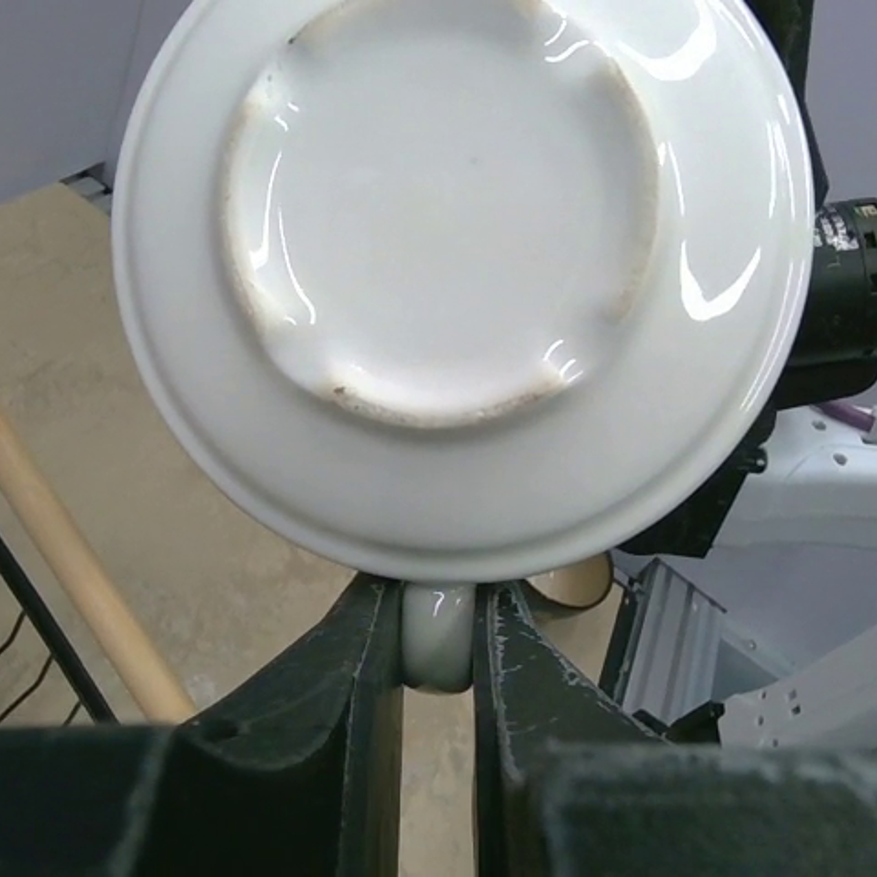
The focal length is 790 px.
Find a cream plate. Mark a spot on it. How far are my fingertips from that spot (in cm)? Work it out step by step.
Where the fingertips would meet: at (444, 573), depth ~ 14.8 cm
Cream plate: at (464, 196), depth ~ 10.5 cm
Ahead = object depth - fingertip depth = 10.5 - 14.8 = -4.3 cm
Right of the fingertips ~ 0.5 cm
Down from the fingertips ~ -5.7 cm
Distance = sqrt(ahead**2 + right**2 + down**2) = sqrt((-4.3)**2 + 0.5**2 + (-5.7)**2) = 7.2 cm
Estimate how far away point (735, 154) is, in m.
0.105
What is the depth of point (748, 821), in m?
0.031
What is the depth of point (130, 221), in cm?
11.6
